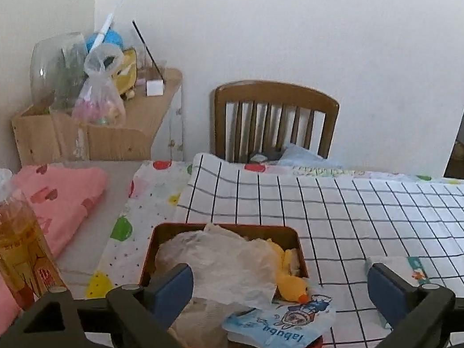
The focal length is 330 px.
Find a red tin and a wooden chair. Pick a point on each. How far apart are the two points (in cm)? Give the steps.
Red tin: at (222, 231), depth: about 40.1 cm
Wooden chair: at (276, 120), depth: about 127.5 cm
Offset across the image: about 32.6 cm
Depth offset = 127.5 - 40.1 = 87.4 cm
Distance = sqrt(offset across the image^2 + depth offset^2) = sqrt(32.6^2 + 87.4^2) = 93.3 cm
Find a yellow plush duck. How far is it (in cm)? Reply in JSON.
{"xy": [291, 284], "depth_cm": 33.8}
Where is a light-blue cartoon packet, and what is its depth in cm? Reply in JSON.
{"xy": [280, 326], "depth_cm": 28.6}
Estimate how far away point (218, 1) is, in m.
1.048
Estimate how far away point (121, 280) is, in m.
0.391
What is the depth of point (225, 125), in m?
1.248
